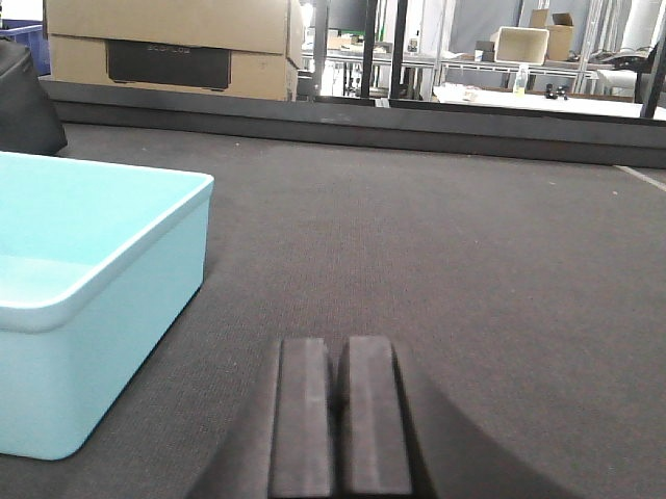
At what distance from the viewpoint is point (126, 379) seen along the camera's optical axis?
332mm

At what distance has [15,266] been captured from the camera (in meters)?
0.471

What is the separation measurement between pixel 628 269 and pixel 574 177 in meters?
0.439

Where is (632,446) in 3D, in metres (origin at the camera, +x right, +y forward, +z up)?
(0.179, 0.318, -0.130)

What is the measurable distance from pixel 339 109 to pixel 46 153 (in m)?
0.534

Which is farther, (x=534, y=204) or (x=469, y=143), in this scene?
(x=469, y=143)

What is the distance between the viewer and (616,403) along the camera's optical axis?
35.6 centimetres

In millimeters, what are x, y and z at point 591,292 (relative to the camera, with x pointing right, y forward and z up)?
(253, 518, -60)

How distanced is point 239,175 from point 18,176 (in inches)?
15.41

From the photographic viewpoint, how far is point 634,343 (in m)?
0.430

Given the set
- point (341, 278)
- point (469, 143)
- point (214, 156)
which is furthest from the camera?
point (469, 143)

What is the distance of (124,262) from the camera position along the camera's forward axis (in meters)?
0.298

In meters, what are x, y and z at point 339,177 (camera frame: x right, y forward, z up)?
(0.008, 0.865, 0.092)

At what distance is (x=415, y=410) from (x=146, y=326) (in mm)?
296

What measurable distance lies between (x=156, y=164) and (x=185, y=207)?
19.60 inches

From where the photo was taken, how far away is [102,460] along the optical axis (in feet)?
0.938

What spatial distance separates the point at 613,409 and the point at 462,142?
0.799m

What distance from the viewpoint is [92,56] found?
3.469ft

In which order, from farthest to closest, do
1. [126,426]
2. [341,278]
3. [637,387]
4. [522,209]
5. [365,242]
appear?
[522,209] > [365,242] > [341,278] > [637,387] > [126,426]

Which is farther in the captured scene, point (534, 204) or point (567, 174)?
point (567, 174)

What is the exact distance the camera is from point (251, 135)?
3.554 ft

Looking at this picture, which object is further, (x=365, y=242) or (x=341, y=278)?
(x=365, y=242)

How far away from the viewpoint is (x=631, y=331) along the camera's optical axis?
0.451 meters
